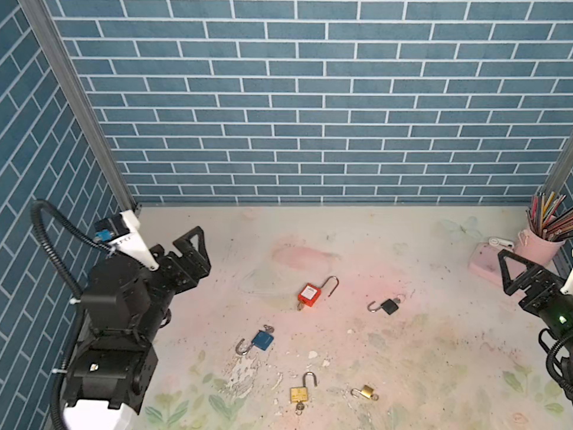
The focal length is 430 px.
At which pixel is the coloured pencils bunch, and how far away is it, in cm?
(548, 215), 106.0 cm
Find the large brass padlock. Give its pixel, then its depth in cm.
(297, 394), 88.6 cm
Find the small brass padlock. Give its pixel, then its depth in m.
(367, 391), 0.891 m
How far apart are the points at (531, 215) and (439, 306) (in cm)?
30.0
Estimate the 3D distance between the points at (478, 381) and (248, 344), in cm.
49.5
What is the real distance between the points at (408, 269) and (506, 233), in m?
0.322
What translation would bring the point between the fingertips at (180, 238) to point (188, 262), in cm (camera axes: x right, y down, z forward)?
3.6, 3.6, -7.7
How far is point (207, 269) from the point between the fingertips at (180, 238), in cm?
10.3
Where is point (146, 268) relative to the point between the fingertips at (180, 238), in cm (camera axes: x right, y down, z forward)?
-1.9, 4.4, -9.2
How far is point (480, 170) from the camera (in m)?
1.186
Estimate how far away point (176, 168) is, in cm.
118.2
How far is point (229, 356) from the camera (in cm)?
94.6
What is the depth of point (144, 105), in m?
1.036
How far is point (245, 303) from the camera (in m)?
1.029
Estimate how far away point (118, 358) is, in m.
0.502
